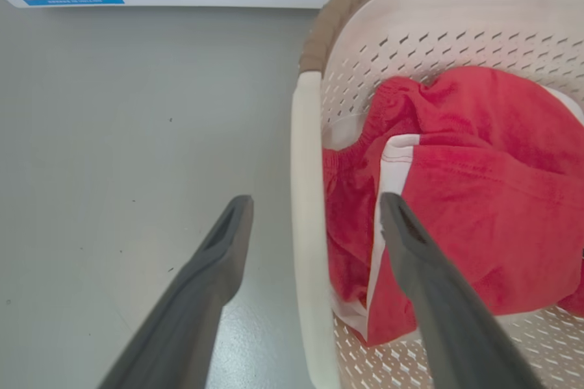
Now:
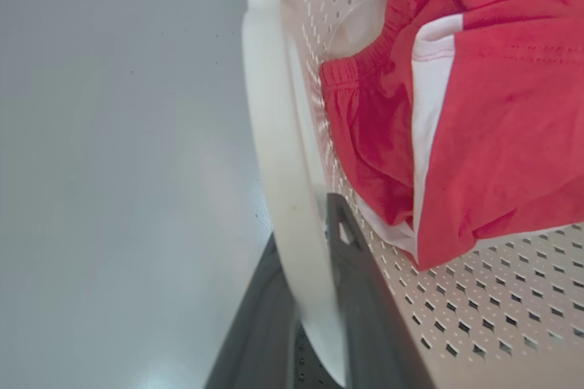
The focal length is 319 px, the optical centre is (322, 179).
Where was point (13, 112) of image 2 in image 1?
out of view
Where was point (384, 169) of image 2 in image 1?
moved
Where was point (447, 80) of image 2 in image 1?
moved
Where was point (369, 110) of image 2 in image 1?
moved
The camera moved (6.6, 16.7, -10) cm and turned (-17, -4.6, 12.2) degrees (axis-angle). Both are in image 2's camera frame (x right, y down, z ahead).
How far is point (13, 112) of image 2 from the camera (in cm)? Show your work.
In image 1: out of view, so can't triangulate
Depth ≈ 33.6 cm
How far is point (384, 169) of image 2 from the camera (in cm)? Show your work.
In image 1: it moved, so can't triangulate
Depth ≈ 18.2 cm
